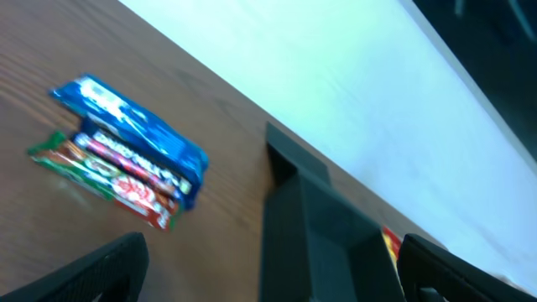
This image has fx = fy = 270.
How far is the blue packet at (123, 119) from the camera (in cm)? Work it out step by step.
Real span ~ 16.9 cm
Opposite edges: (76, 79), (201, 185)
Span in the image = sqrt((201 - 76)**2 + (185 - 79)**2) = 164 px
Distance from the camera = focal length * real span / span in the image = 270 * 16.9 / 164 = 27.8 cm
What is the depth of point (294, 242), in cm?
31.4
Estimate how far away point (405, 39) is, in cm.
62.0
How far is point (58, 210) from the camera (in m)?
0.227
